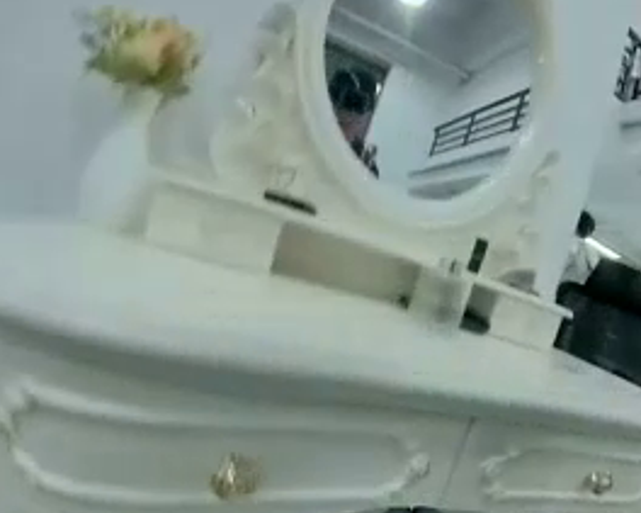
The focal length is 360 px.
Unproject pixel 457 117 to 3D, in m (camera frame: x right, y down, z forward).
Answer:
(0.270, -0.296, 0.725)

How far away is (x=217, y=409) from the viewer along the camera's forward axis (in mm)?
243

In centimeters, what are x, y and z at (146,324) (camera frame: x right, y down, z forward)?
(-11.1, 4.0, 23.1)

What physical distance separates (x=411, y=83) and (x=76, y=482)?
0.779 meters

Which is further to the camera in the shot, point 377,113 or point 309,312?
point 377,113

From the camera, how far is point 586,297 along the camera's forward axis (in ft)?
3.990

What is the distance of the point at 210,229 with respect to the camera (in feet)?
1.733

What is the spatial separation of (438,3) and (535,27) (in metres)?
0.233

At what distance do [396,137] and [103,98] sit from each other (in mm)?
503

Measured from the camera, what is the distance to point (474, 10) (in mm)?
702

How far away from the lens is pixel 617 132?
270.6 centimetres

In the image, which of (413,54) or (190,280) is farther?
(413,54)

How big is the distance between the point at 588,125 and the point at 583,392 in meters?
0.718

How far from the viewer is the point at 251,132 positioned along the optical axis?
640 mm

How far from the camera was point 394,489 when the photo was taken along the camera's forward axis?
11.35 inches

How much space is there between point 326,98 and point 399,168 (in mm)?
188

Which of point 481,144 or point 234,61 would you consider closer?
point 234,61

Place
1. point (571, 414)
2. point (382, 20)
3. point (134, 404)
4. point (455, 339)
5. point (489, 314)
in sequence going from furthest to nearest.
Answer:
point (382, 20)
point (489, 314)
point (455, 339)
point (571, 414)
point (134, 404)

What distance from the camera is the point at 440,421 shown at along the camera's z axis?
28.9cm

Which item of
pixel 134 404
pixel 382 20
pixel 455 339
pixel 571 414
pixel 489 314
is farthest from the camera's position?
pixel 382 20

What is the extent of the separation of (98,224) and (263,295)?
0.315 metres

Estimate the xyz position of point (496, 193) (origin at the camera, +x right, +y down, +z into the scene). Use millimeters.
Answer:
(357, -142, 715)

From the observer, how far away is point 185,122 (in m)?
0.630
